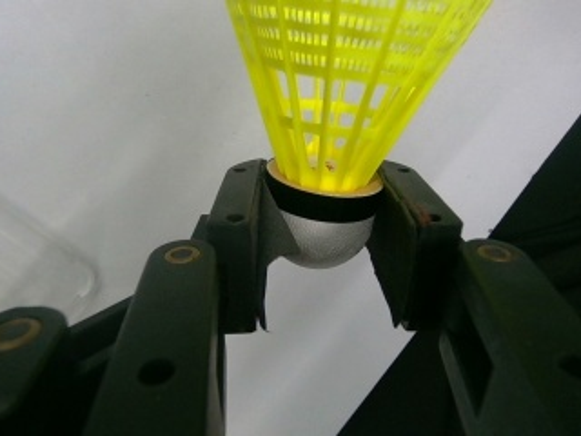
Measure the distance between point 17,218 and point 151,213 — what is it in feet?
0.170

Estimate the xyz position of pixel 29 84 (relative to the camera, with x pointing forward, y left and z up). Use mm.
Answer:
(156, 103, 53)

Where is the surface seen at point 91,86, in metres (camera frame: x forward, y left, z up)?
(0.161, 0.081, 0.054)

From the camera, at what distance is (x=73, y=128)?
0.160 metres

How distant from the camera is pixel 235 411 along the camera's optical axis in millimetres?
181

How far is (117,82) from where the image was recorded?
162mm

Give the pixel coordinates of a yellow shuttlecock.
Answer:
[349,91]

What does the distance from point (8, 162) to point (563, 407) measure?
188 mm

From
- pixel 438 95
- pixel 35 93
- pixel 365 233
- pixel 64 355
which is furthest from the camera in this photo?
pixel 438 95

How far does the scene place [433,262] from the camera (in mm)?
79

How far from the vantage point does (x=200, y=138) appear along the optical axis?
17.0 cm

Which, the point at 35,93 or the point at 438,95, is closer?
the point at 35,93

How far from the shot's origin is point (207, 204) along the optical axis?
0.565ft

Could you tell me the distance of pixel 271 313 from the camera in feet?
0.594

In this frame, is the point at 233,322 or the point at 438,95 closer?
the point at 233,322

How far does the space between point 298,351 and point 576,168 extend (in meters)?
0.243

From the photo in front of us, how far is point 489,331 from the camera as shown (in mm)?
60

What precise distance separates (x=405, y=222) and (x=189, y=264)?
0.044m
